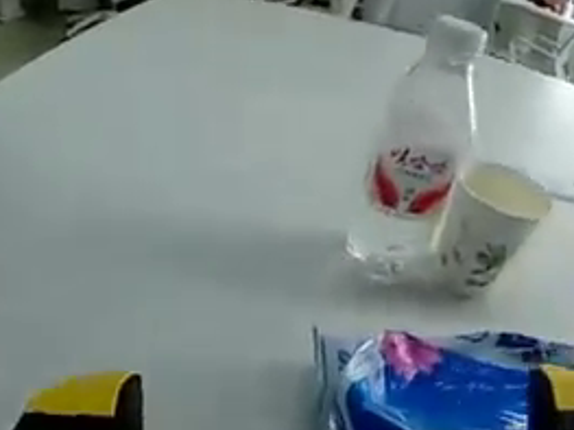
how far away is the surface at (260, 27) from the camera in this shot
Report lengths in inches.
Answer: 30.4 in
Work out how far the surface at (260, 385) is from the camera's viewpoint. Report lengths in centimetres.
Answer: 23.5 cm
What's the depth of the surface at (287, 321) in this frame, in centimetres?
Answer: 27.3 cm
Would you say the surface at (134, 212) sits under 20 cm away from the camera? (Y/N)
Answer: N
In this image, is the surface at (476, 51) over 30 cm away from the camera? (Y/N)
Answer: N
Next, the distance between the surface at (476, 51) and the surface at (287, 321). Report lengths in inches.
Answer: 7.5 in
